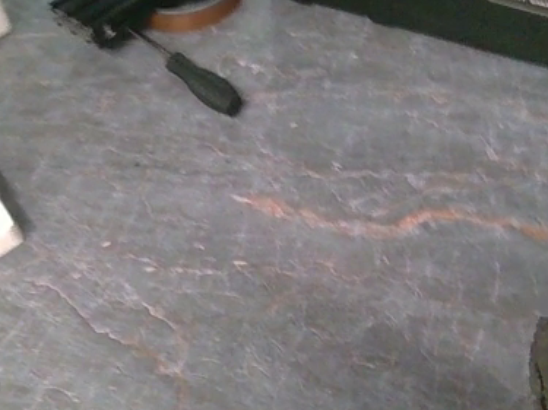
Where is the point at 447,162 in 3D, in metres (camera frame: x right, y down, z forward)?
(0.097, -0.024, 0.323)

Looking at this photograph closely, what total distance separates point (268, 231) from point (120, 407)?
0.11 m

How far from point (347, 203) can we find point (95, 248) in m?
0.14

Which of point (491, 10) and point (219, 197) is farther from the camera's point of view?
point (491, 10)

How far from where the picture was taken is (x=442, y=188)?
1.027 ft

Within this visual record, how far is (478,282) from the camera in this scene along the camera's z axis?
0.912 feet

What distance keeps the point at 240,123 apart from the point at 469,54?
16.0cm

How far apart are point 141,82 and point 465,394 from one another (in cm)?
28.3

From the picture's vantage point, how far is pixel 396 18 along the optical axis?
0.39m

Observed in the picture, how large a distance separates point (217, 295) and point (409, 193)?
0.12 meters

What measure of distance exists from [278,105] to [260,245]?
10.7 cm

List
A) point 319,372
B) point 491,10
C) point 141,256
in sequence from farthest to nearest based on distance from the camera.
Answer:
point 491,10 > point 141,256 > point 319,372

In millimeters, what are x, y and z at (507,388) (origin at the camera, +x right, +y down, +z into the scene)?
(97, 76, 247)

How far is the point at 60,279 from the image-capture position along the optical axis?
301mm

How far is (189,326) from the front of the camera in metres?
0.28

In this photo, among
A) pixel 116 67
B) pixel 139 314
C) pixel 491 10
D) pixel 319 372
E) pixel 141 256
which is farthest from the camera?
pixel 116 67

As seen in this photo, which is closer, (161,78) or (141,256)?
(141,256)

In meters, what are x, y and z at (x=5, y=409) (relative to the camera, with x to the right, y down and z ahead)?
(-0.124, 0.094, 0.261)

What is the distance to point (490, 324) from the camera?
10.41 inches

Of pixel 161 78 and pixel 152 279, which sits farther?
pixel 161 78

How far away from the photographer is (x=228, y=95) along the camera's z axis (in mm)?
358

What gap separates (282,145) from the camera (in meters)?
0.34

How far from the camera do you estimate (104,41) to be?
416mm
